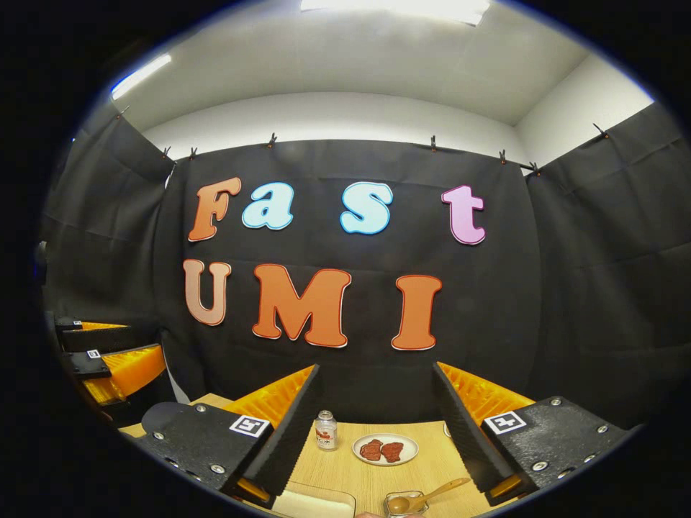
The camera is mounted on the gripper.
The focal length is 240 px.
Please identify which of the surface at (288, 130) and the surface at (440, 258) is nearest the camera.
the surface at (440, 258)
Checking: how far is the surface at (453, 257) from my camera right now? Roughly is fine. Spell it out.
eighty-two centimetres
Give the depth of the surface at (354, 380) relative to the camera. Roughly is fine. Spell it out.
seventy-five centimetres
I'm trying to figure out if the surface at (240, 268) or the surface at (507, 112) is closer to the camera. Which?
the surface at (240, 268)
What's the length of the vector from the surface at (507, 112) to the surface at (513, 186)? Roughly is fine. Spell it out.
two hundred thirty-two centimetres
